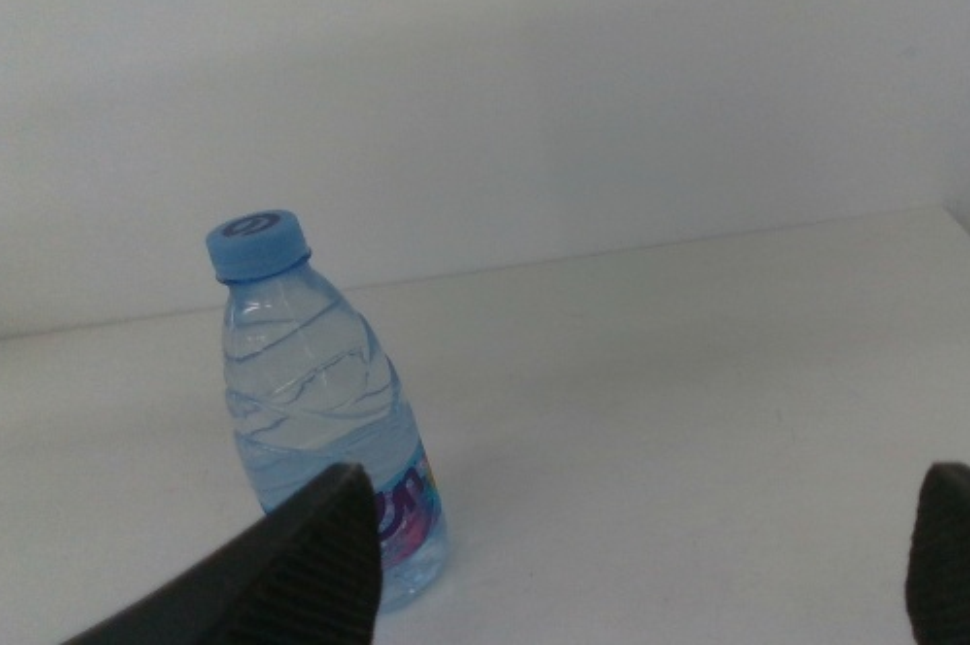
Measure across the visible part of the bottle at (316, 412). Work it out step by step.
True size ≈ 6.3 cm
Edges: (235, 445), (399, 379)
Size in pixels = sqrt((399 - 235)^2 + (445 - 379)^2) = 177 px
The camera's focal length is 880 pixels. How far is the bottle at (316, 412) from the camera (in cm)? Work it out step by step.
Depth = focal length * true size / size in pixels = 880 * 6.3 / 177 = 31.3 cm
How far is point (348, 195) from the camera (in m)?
0.621
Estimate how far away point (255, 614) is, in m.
0.083
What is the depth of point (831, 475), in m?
0.389
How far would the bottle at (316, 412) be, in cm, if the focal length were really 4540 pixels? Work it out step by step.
Depth = focal length * true size / size in pixels = 4540 * 6.3 / 177 = 161.6 cm
